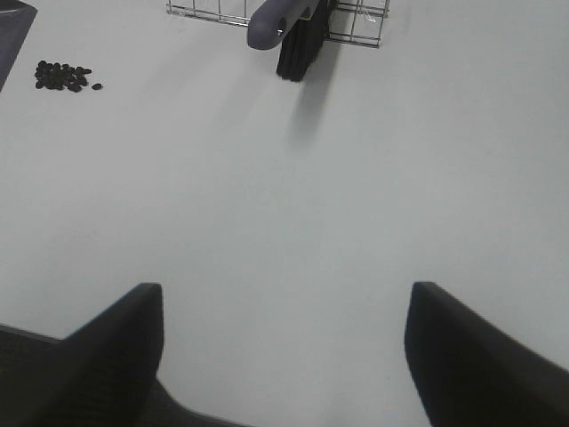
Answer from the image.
- Give me the range from the camera to the brush @ 289,27. Reply in plain English.
- Around 40 cm.
- Give the depth of pixel 239,300 relative to the camera. Reply in plain English.
- That's 37 cm.
- what depth is pixel 340,247 at
Reply in plain English.
- Looks like 40 cm.
- What depth does the camera see pixel 324,296 at? Reply in plain English.
- I'd estimate 38 cm.
